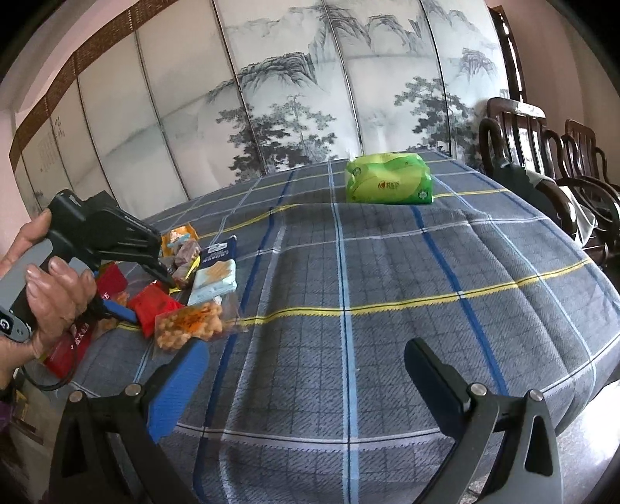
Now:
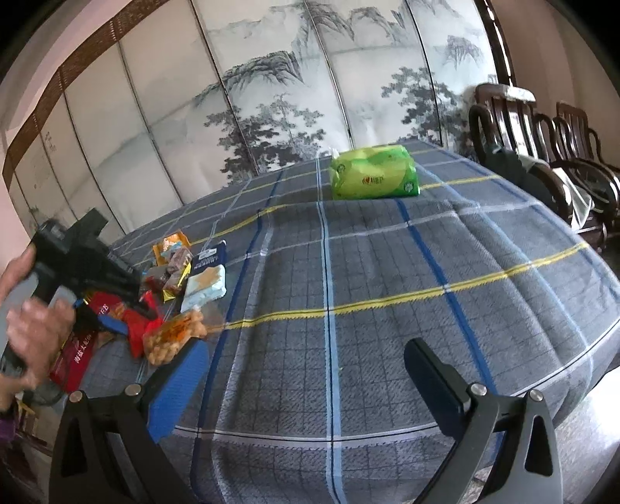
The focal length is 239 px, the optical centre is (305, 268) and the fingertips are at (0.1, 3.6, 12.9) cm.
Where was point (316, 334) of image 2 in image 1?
[332, 333]
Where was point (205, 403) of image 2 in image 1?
[213, 401]
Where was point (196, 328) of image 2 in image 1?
[213, 321]
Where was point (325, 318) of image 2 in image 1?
[341, 318]
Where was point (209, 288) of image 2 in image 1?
[220, 282]
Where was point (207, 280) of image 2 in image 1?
[217, 274]
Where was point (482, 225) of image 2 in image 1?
[494, 235]
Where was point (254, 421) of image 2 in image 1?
[266, 420]
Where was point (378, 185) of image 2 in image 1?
[393, 191]
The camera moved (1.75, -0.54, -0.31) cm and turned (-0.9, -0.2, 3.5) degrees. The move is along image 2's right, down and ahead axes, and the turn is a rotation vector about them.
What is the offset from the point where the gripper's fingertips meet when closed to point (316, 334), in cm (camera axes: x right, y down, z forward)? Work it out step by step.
In image 1: (332, 333)
Lens distortion: small
Without the rotation = (332, 333) rotated by (0.9, 0.2, -3.5) degrees = (337, 327)
Disparity in x = 337 − 316 = 21 px
Pixels from centre = 337 − 305 = 32 px
Depth = (focal length × move right − pixels from centre × move ahead) ÷ disparity = (239 × 1.75 − 32 × (-0.31)) ÷ 21 = (418.25 − (-9.92)) ÷ 21 = 428.17 ÷ 21 = 20.4 cm
Right of the camera ≈ 1.0 cm
Down from the camera ≈ 5.9 cm
Offset = (right, down, depth) − fingertips = (1.0, 5.9, 20.4) − (0.1, 3.6, 12.9) = (0.9, 2.3, 7.5) cm
Between the fingers? no
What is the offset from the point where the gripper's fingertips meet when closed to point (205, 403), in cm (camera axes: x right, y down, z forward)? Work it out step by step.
In image 1: (213, 401)
Lens distortion: too large to triangulate
Estimated depth ≈ 17.0 cm
Right of the camera ≈ -8.7 cm
Down from the camera ≈ 11.8 cm
Offset = (right, down, depth) − fingertips = (-8.7, 11.8, 17.0) − (0.1, 3.6, 12.9) = (-8.8, 8.2, 4.1) cm
Between the fingers? no
